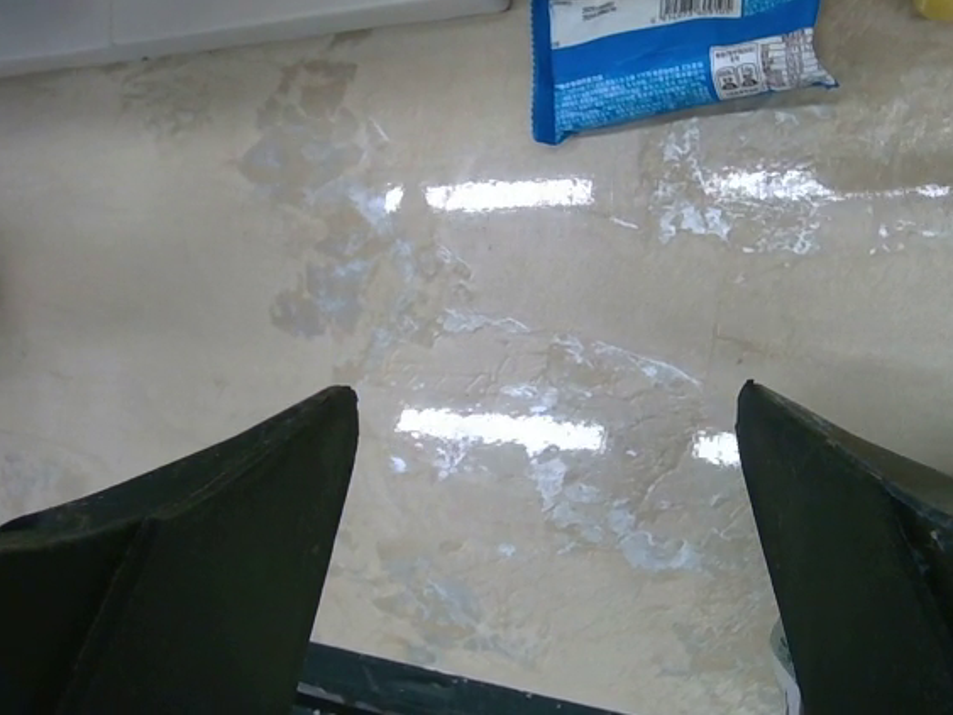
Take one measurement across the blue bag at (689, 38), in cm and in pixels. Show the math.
Real size ≈ 11.3 cm
Endpoints: (534, 70), (818, 13)
Apparent size = √((818 - 534)² + (70 - 13)²) = 290 px
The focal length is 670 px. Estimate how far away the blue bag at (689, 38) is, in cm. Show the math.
Depth = focal length · real size / apparent size = 670 · 11.3 / 290 = 26.1 cm
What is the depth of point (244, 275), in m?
0.37
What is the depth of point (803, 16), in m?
0.23
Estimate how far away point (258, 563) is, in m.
0.10
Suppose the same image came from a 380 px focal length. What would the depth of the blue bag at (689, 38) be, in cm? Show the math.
Depth = focal length · real size / apparent size = 380 · 11.3 / 290 = 14.8 cm
